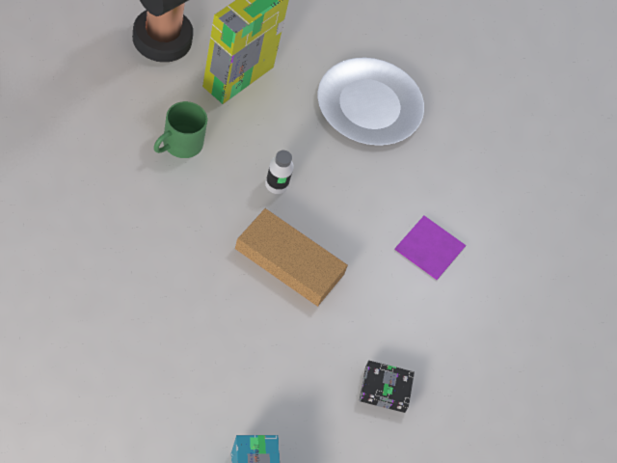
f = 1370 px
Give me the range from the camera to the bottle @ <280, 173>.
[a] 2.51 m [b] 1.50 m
[a]
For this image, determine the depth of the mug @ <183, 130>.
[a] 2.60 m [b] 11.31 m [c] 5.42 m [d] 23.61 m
[a]
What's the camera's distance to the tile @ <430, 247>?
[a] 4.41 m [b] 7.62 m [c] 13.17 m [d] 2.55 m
[d]
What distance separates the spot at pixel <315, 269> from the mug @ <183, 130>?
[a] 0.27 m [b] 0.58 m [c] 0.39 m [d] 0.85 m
[c]
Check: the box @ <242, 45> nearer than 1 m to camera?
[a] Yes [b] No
[b]
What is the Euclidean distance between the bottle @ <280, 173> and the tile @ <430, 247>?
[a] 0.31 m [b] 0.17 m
[a]
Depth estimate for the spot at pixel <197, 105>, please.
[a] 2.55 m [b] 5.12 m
[a]
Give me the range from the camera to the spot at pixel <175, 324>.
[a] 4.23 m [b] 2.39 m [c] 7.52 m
[b]
